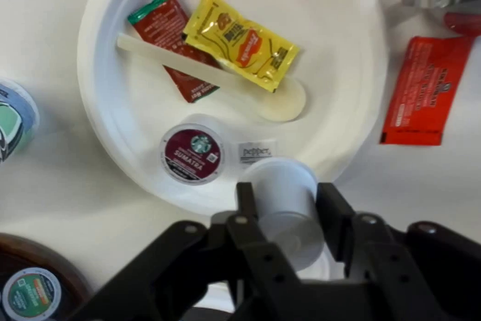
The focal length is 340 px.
please estimate depth for the yellow packet at (243, 45)
Use inches. Just the number. Answer: 9.5
the depth at the red packet at (427, 92)? Use inches. Just the number. Answer: 10.3
Actual length of the red packet at (427, 92), please. Use inches. Just the number. Answer: 3.3
